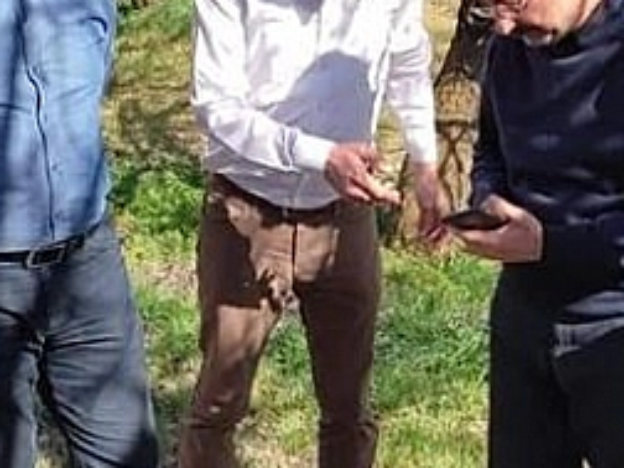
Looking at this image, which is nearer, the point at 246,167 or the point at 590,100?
the point at 590,100

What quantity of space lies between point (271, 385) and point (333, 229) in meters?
1.74

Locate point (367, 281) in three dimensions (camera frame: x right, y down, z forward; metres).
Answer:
(0.12, 0.10, 3.39)

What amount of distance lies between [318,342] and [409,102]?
601 millimetres

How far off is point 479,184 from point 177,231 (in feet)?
12.9

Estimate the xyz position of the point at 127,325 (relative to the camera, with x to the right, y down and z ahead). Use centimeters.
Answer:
(-36, 18, 300)

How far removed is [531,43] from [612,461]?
777 mm

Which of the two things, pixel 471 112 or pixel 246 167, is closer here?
pixel 246 167

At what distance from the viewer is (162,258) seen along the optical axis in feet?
21.6

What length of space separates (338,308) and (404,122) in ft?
1.62

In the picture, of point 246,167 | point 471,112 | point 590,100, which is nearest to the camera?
point 590,100

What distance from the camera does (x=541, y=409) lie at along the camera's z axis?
116 inches

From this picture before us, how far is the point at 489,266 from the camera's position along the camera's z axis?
251 inches

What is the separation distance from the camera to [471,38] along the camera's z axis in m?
5.98

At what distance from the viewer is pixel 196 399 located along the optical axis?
11.4ft

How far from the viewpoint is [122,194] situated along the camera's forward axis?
759cm

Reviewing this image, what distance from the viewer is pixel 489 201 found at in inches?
110

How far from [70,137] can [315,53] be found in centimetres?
65

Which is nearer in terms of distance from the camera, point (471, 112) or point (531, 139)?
point (531, 139)

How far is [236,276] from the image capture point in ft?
11.0

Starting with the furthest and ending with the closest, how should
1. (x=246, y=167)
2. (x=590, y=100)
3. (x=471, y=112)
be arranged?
(x=471, y=112) → (x=246, y=167) → (x=590, y=100)

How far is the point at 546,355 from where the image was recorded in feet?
9.33

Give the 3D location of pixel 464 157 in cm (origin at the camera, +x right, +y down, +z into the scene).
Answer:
(61, -31, 616)
